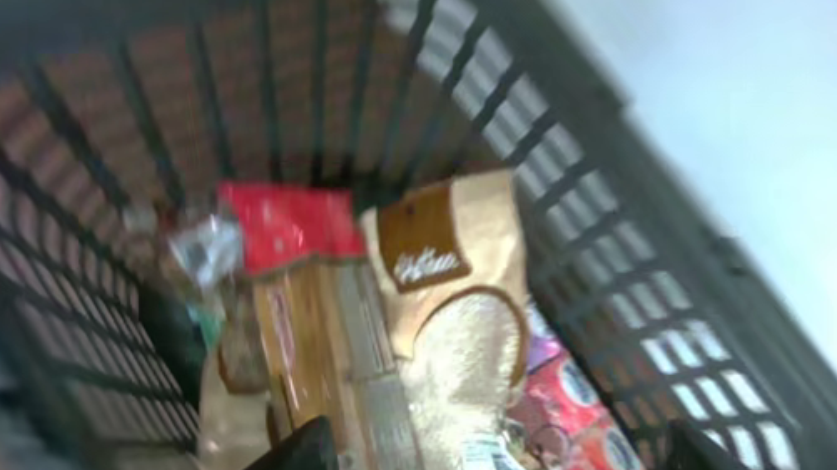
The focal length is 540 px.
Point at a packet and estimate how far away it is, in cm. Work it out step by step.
Pixel: (445, 241)
Opposite edges: (432, 186), (494, 433)
Size in pixels = sqrt((494 - 432)^2 + (433 - 186)^2) = 255 px
True size: about 16.0 cm
Depth = focal length * true size / size in pixels = 540 * 16.0 / 255 = 33.9 cm
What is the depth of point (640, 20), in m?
0.381
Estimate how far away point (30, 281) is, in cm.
22.6
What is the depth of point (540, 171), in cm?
35.5
